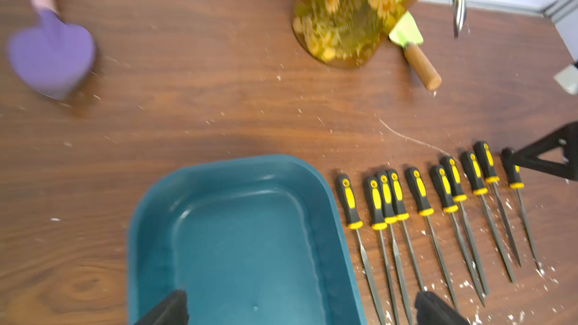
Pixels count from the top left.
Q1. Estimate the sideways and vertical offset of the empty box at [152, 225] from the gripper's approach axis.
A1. left: 12.5 cm; down: 4.8 cm

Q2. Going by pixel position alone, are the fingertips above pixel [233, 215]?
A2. no

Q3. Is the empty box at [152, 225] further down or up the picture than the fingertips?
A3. up

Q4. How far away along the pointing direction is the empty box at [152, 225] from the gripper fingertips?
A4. 9.5 cm

